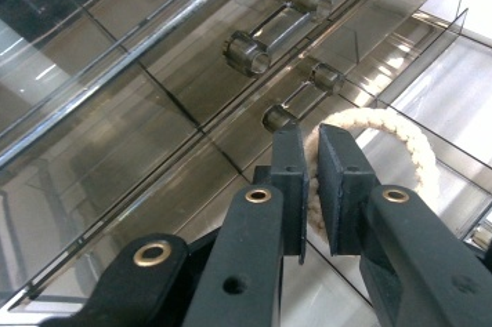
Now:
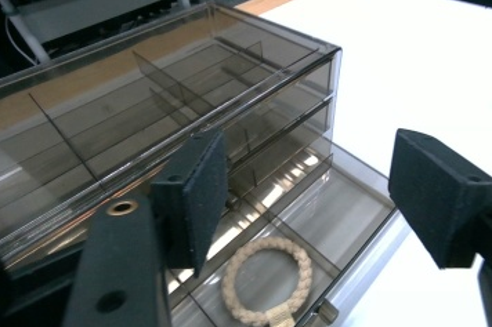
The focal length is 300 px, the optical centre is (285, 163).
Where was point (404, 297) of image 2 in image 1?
out of view
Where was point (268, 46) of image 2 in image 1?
out of view
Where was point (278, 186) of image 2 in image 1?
[382, 72]
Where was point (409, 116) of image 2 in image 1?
out of view
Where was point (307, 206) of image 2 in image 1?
[428, 93]
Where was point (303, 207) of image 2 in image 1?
[422, 96]
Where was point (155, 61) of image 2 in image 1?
out of view
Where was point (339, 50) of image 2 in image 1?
out of view
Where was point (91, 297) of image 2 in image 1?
on the gripper
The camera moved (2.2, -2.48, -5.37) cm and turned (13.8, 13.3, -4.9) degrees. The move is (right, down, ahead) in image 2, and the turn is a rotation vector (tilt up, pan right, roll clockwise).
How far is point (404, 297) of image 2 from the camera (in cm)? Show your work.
Same point in image 1: out of view, so can't triangulate
Depth by eye ≈ 18.6 cm
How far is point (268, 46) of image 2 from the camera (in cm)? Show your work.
Same point in image 1: out of view, so can't triangulate
Depth by eye ≈ 21.8 cm
